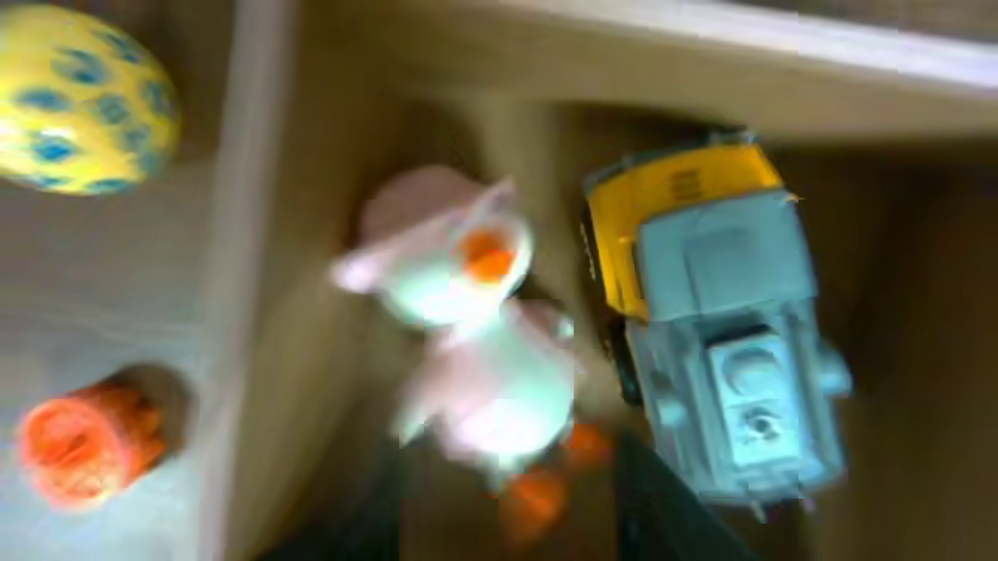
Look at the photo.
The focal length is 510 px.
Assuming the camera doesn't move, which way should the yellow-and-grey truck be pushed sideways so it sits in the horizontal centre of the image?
left
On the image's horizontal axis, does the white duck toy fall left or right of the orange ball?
right
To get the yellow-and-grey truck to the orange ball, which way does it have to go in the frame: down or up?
down
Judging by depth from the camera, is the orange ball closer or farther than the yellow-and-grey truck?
farther
